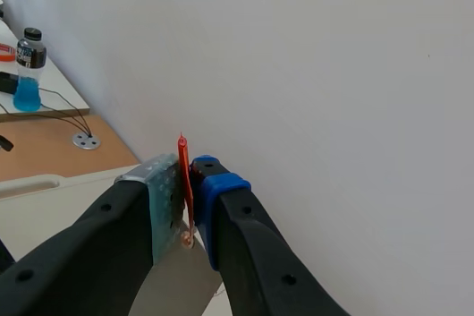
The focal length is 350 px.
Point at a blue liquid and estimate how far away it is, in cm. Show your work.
Position in the image: (28, 99)
Edge pixels: (27, 78), (27, 111)
Apparent size = 111 - 78 = 33 px
True size ≈ 9.0 cm
Distance = focal length · true size / apparent size = 350 · 9.0 / 33 = 95.5 cm
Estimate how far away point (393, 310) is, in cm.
55.8
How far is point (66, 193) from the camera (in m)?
0.51
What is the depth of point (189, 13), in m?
0.76
